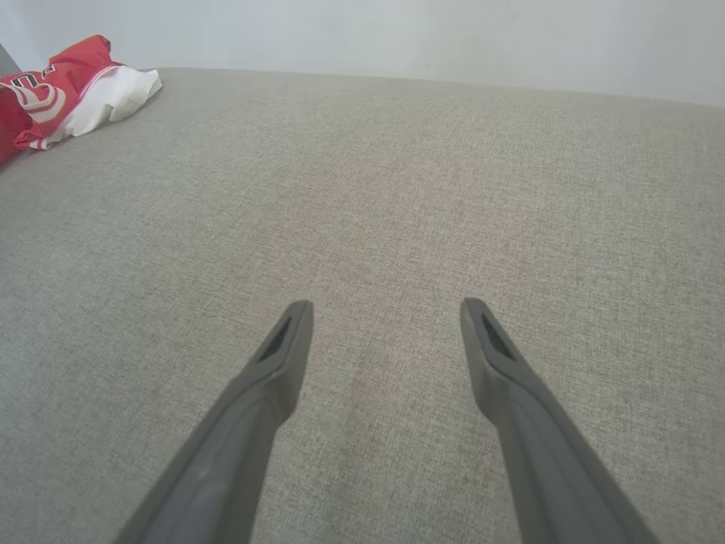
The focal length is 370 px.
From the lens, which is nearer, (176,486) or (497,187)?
(176,486)

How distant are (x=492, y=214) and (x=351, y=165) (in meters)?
0.099

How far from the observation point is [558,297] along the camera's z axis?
160 millimetres

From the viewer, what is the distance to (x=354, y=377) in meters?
0.160

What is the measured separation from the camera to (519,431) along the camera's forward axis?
2.62 inches

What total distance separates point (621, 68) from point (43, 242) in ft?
1.991

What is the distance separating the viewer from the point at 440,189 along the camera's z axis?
21.7 centimetres

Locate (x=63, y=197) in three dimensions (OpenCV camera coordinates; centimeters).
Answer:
(-22.2, -5.5, 28.5)

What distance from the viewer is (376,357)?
0.163 m

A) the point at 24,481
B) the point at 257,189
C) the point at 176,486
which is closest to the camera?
the point at 176,486

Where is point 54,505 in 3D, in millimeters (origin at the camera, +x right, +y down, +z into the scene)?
(-129, 98, 158)

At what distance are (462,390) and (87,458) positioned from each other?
0.164 metres

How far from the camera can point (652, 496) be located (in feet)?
0.370

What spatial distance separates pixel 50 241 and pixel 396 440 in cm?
26.2

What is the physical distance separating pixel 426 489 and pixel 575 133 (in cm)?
24.0

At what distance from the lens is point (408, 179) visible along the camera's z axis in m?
0.228

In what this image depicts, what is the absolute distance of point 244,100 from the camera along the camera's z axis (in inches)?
13.64

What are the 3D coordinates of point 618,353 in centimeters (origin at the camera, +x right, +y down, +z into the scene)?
(10.5, 3.3, 14.1)

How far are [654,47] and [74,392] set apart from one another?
2.020ft

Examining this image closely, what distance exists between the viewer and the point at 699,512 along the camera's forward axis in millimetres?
107

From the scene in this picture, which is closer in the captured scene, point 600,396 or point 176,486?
point 176,486

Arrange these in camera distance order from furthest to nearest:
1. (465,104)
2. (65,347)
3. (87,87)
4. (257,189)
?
(87,87) > (465,104) > (257,189) > (65,347)
